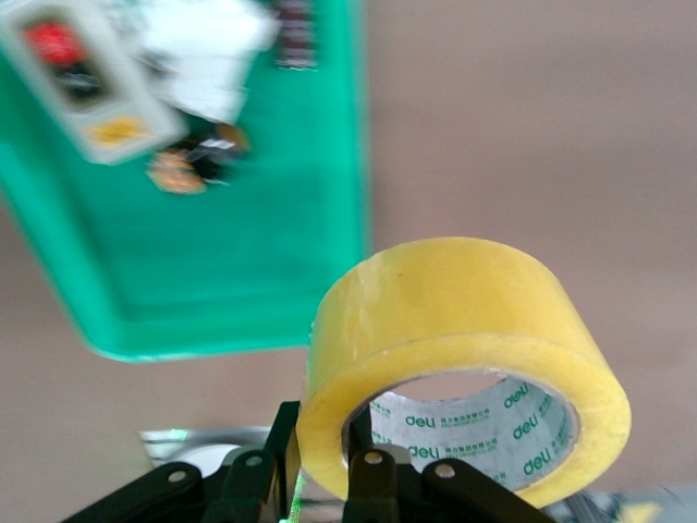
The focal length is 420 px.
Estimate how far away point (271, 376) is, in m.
0.484
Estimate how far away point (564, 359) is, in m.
0.112
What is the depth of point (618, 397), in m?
0.122
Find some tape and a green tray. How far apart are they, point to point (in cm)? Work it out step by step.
Tape: at (431, 307), depth: about 11.6 cm
Green tray: at (225, 269), depth: about 39.2 cm
Offset in the image plane: about 13.9 cm
Depth offset = 39.2 - 11.6 = 27.6 cm
Total distance = sqrt(offset in the image plane^2 + depth offset^2) = sqrt(13.9^2 + 27.6^2) = 30.9 cm
